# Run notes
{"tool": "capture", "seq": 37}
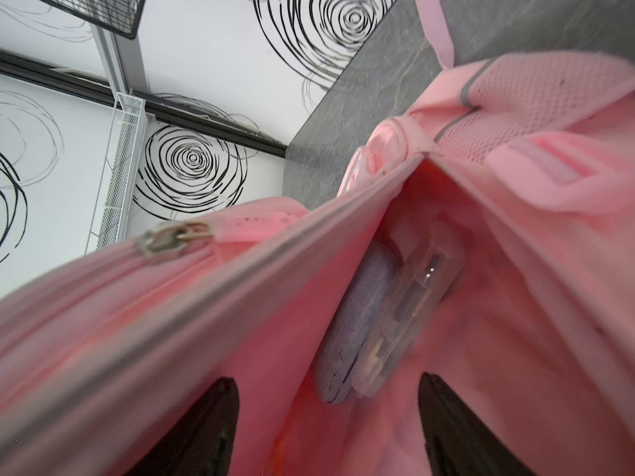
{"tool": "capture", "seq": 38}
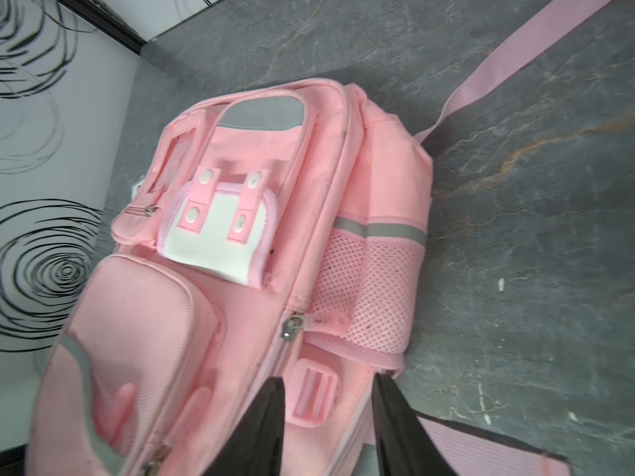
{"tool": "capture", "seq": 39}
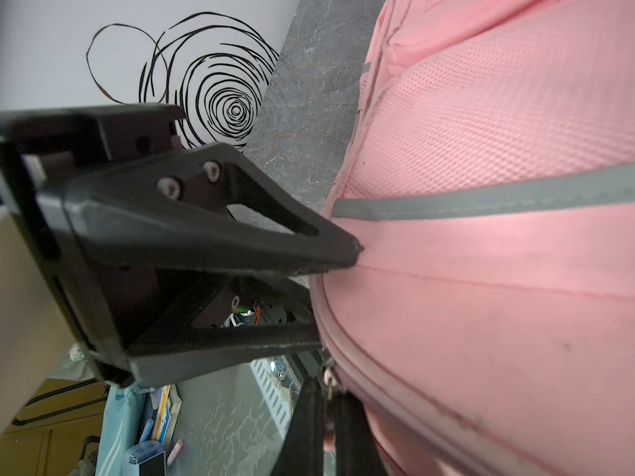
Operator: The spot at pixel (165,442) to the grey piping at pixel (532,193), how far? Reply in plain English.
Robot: Close to 750 millimetres.
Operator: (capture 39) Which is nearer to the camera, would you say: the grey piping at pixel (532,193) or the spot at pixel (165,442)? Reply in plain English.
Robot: I'd say the grey piping at pixel (532,193).
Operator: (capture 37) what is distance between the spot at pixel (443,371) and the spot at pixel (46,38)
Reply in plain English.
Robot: Around 872 millimetres.
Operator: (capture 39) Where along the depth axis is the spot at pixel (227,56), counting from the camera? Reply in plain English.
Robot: It's 542 millimetres away.
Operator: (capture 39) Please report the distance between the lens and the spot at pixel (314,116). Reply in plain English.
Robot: 409 millimetres or so.
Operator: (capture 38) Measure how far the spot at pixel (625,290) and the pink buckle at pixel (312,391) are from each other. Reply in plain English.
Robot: I get 203 millimetres.
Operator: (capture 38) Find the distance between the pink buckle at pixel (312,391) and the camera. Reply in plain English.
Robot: Roughly 170 millimetres.
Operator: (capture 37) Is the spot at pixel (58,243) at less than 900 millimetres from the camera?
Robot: yep
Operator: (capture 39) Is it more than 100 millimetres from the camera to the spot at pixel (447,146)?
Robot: nope
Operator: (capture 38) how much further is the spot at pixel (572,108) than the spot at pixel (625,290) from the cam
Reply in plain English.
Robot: About 28 millimetres further away.
